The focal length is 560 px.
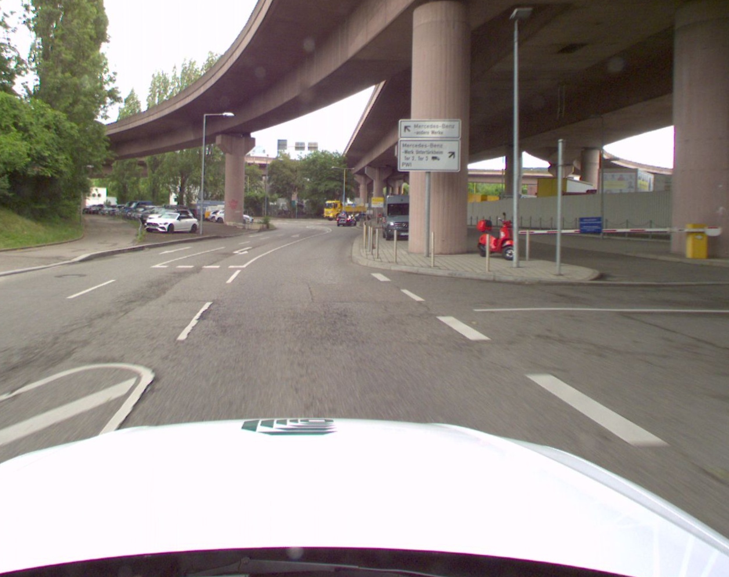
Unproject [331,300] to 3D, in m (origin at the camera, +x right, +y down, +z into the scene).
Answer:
(-0.66, 0.19, 10.10)

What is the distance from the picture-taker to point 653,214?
35.8m

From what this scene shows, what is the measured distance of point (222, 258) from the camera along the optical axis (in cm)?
1988

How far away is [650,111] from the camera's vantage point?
150 feet

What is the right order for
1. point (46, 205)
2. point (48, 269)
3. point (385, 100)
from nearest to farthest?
point (48, 269)
point (46, 205)
point (385, 100)

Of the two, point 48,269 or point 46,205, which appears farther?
point 46,205

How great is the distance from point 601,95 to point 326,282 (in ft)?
142

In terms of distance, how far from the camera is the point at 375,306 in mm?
9586

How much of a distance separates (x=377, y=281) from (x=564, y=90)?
4396 centimetres

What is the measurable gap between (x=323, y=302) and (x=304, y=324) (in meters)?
1.99

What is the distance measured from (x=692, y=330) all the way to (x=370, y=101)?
5269 cm

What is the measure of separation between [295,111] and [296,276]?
32.0 meters

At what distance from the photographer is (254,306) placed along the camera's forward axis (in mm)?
9346

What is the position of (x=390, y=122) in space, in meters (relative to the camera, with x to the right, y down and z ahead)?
(2.72, -20.03, 68.28)

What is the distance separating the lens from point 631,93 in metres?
43.5

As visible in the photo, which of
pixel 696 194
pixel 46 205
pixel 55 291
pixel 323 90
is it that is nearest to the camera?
pixel 55 291

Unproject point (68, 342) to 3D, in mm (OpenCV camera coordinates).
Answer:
(-3661, 680, 6592)

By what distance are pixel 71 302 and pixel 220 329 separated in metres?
3.79

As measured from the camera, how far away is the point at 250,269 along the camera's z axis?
628 inches

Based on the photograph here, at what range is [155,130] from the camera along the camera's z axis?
65.3 metres

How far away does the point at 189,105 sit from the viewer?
166 feet

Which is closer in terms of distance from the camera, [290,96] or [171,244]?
[171,244]

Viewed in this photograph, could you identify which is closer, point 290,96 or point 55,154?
point 55,154
